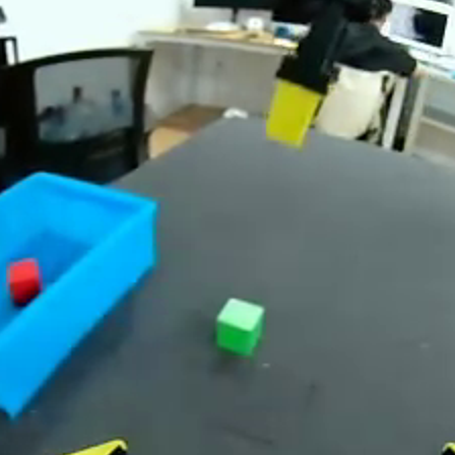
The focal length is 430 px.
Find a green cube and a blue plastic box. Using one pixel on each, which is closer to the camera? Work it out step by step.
Green cube: at (240, 317), depth ~ 34.2 cm
Blue plastic box: at (88, 232), depth ~ 42.2 cm
Compare the depths: 34.2 < 42.2
Closer: green cube
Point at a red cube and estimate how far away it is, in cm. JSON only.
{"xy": [25, 273], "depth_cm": 33.9}
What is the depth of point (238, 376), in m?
0.331
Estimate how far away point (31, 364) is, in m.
0.275
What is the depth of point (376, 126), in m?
2.134
